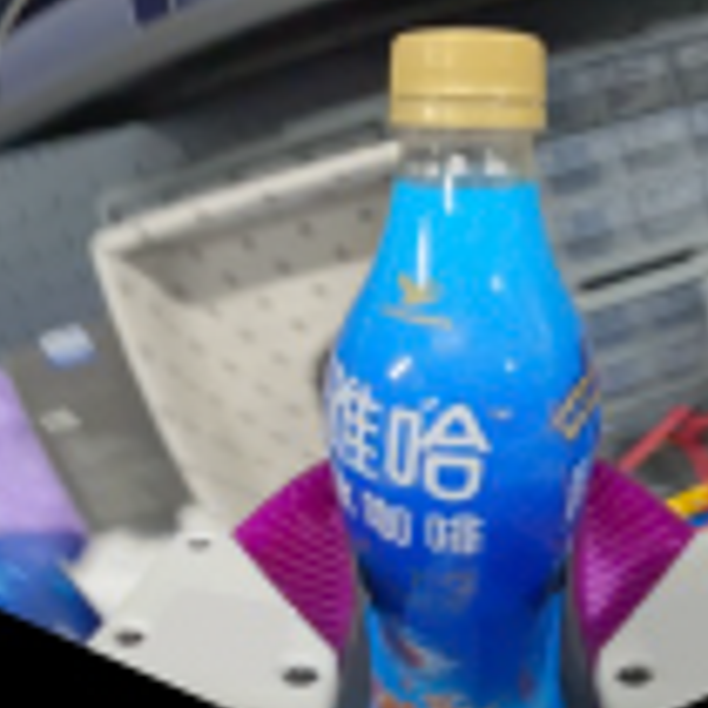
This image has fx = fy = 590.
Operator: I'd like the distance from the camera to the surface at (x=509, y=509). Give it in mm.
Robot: About 95 mm.
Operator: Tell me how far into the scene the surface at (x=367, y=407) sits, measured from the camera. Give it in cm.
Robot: Close to 9.6 cm.
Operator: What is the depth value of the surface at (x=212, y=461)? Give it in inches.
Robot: The depth is 18.9 in.
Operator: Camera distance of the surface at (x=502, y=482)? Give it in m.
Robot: That's 0.093 m.
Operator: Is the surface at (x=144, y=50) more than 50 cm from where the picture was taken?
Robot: no
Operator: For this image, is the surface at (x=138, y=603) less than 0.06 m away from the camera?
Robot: no
